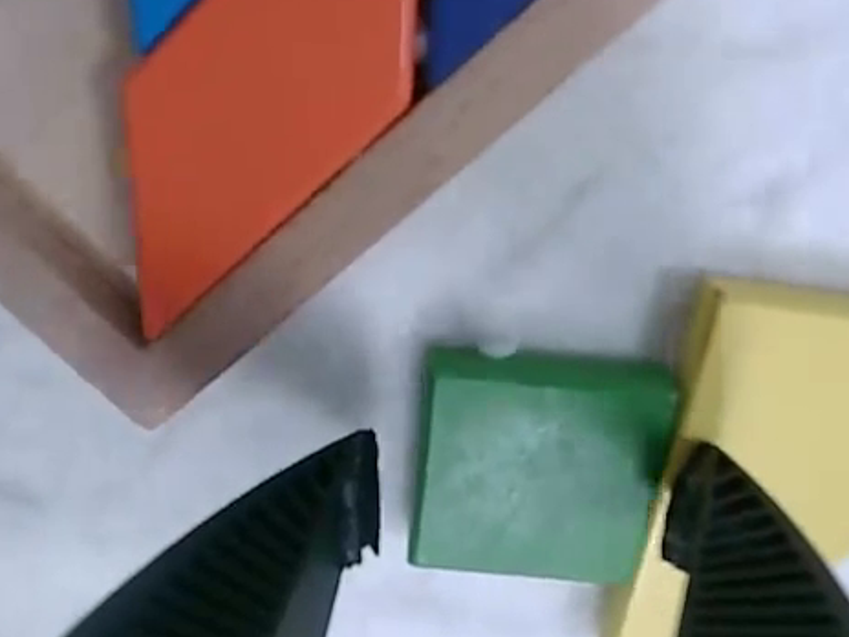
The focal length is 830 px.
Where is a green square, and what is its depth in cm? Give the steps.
Location: (535, 460)
Opposite edges: (416, 456), (661, 475)
Size in pixels = sqrt((661 - 416)**2 + (475 - 456)**2) = 246 px
True size ~ 3.6 cm
Distance from the camera = focal length * true size / size in pixels = 830 * 3.6 / 246 = 12.1 cm
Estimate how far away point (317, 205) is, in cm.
10.7
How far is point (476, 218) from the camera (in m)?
0.111
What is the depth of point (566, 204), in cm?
10.9
